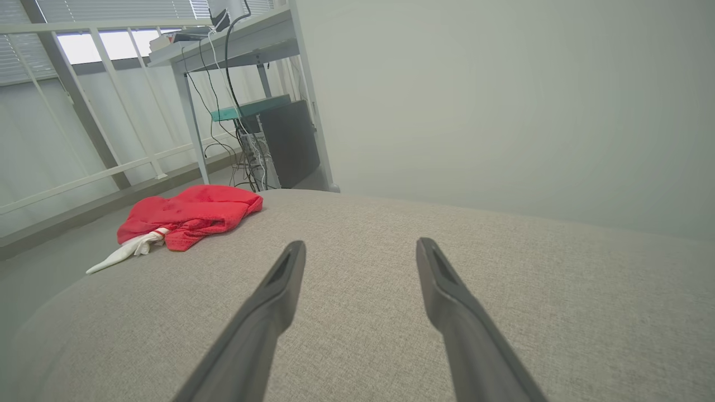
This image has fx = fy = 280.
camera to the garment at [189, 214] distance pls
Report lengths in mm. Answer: 424 mm
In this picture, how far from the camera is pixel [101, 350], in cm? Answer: 26.4 cm
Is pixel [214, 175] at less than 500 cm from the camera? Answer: yes
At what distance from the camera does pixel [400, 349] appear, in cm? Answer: 20.1 cm
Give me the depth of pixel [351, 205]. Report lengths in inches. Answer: 18.1 in
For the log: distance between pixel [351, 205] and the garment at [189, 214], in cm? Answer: 25.2 cm
